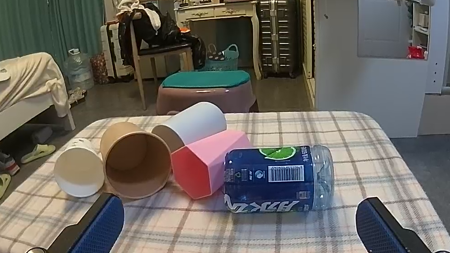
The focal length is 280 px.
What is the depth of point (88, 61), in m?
2.72
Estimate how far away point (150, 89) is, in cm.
242.0
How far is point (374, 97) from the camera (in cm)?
128.2
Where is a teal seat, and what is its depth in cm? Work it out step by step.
Location: (189, 80)
Edges: (163, 80), (250, 78)
Size in pixels = sqrt((250 - 163)^2 + (80 - 78)^2) = 87 px
Actual size: about 31.0 cm
Depth = focal length * actual size / size in pixels = 280 * 31.0 / 87 = 99.8 cm
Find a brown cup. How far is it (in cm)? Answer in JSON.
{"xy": [136, 158], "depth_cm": 36.2}
